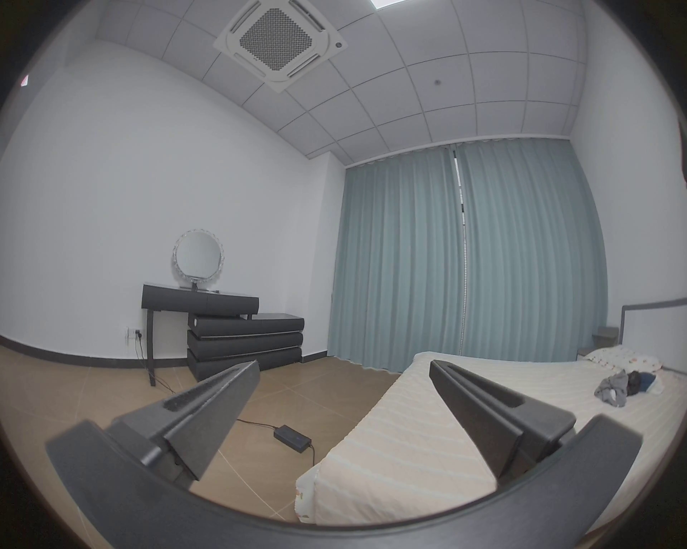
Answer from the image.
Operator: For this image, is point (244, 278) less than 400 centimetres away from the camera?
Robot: Yes
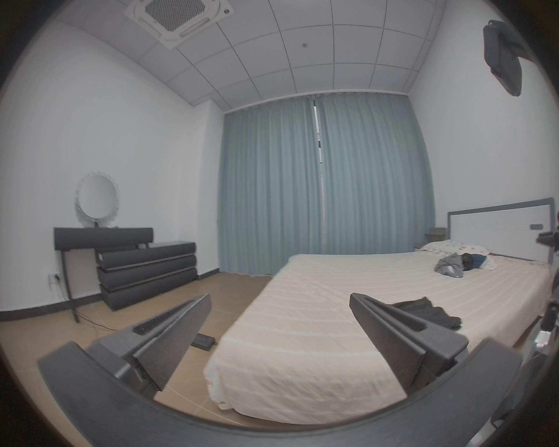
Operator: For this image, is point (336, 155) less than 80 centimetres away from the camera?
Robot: No
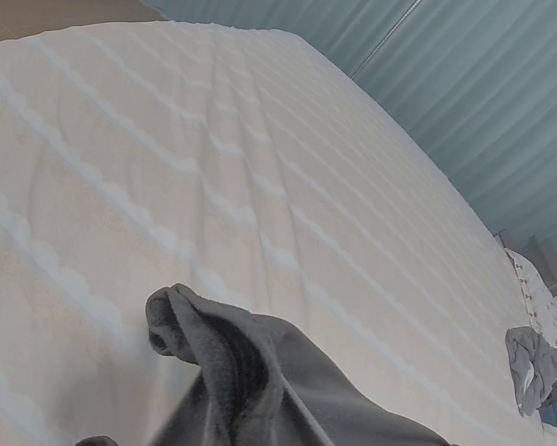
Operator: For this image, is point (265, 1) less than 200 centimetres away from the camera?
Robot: Yes
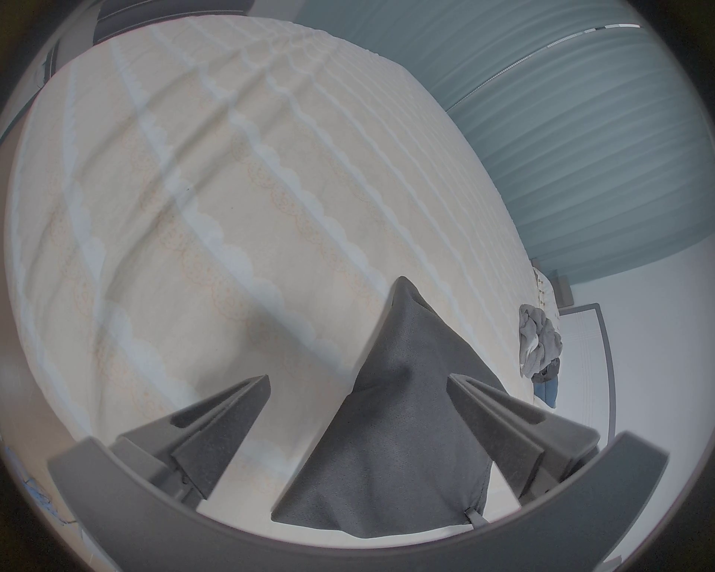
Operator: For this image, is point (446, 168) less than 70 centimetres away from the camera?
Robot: Yes
